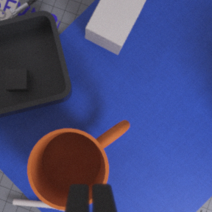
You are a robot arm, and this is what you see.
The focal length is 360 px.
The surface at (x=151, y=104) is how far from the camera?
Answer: 42.0 centimetres from the camera.
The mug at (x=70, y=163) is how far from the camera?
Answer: 40.5 centimetres from the camera.
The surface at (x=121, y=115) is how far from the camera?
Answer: 41.7 centimetres from the camera.
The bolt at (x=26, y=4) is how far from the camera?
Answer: 41.2 centimetres from the camera.
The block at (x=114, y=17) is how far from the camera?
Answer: 38.1 centimetres from the camera.
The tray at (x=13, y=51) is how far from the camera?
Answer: 41.2 centimetres from the camera.
